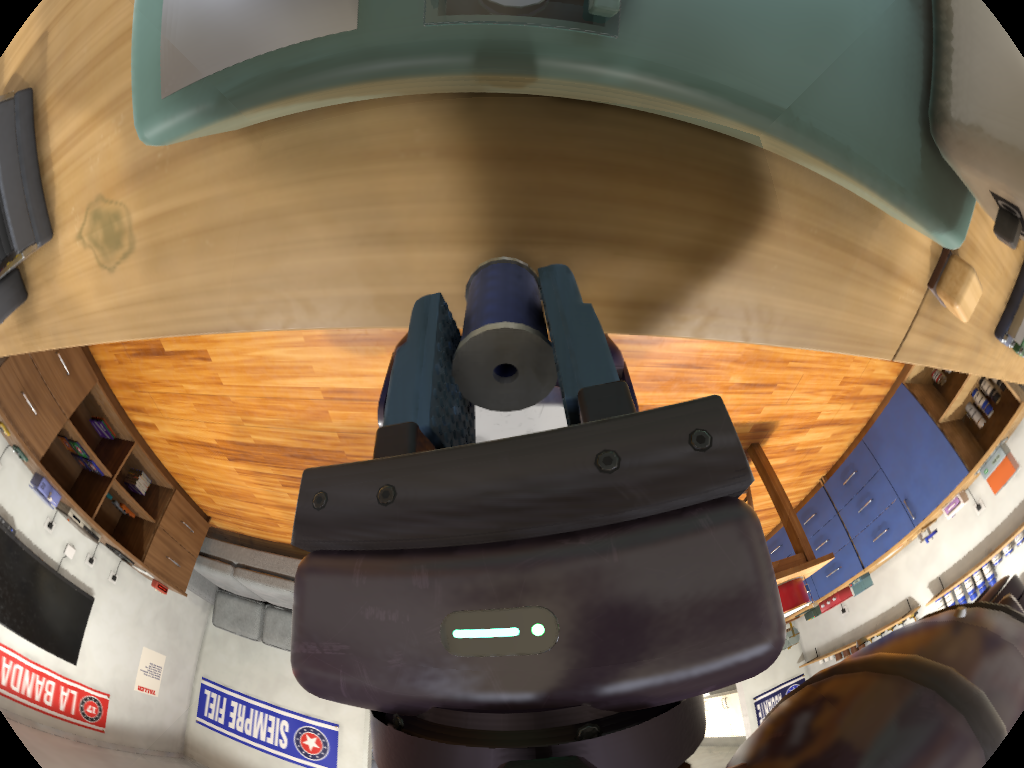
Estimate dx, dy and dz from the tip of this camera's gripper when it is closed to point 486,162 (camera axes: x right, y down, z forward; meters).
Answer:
(-0.007, -0.073, 0.009)

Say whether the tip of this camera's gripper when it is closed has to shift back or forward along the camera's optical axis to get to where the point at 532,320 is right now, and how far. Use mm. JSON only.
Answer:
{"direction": "back", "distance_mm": 17}

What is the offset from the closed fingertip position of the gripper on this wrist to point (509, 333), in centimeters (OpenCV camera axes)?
(0.3, 0.9, -2.7)

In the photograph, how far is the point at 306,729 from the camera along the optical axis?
1643mm

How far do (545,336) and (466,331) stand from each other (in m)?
0.03

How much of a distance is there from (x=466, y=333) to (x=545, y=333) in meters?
0.03

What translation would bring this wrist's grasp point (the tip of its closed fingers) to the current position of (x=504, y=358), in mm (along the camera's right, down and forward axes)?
(1, 15, -21)

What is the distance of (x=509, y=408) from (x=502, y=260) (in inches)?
2.41

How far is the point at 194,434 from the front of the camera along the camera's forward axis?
1.48m

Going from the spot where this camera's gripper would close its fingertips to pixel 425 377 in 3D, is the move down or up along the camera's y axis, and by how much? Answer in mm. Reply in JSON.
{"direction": "down", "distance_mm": 21}

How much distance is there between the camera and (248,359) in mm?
1190

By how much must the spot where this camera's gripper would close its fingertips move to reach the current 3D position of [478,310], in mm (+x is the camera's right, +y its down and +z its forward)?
(-7, -1, -13)

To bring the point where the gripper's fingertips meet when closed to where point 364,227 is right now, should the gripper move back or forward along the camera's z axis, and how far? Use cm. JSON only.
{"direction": "forward", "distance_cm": 2.4}

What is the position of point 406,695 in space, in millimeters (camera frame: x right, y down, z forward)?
(-17, 51, 43)

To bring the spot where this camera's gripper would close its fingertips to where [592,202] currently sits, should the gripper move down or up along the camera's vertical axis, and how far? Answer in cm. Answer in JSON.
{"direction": "up", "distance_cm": 6.0}

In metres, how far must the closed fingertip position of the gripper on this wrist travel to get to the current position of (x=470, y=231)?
0.06

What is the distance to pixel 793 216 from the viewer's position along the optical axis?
14.7 centimetres

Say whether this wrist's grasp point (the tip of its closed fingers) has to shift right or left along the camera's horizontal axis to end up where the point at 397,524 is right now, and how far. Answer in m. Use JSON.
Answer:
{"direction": "left", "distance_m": 0.018}

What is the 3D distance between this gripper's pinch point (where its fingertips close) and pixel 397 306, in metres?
0.08

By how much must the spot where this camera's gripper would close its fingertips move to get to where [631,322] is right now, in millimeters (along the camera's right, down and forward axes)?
(70, -11, 64)
